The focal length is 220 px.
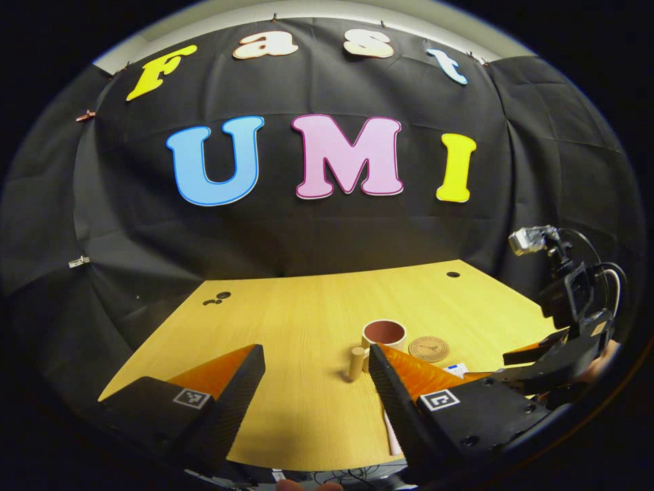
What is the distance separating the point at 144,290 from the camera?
1.969ft

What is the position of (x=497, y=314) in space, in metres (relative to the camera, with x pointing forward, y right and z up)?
(0.422, 0.459, -0.205)

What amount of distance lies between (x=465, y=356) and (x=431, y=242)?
1.694 ft

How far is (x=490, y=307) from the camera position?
0.462 meters

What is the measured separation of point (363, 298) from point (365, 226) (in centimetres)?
26.4

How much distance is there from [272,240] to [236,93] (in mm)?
588

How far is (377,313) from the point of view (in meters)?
0.527

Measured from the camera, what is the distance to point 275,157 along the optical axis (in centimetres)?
59.3

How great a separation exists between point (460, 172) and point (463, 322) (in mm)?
601

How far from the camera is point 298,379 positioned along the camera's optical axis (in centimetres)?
32.3

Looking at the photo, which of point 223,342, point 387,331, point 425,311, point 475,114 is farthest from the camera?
point 475,114

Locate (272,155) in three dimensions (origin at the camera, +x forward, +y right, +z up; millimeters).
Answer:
(589, -162, 306)

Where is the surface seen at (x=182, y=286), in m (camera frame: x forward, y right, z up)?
(0.664, -0.529, -0.167)

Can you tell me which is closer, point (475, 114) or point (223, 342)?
point (223, 342)

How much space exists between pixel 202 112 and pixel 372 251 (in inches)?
31.47

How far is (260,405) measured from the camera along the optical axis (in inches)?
10.03

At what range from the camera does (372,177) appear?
643 millimetres

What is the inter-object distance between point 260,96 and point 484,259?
1.149 meters

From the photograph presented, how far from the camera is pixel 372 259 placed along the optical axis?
29.54 inches

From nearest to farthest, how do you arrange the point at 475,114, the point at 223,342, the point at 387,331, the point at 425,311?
the point at 387,331
the point at 223,342
the point at 425,311
the point at 475,114

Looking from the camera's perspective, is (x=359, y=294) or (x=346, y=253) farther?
(x=346, y=253)

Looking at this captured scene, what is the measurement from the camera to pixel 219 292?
654 mm
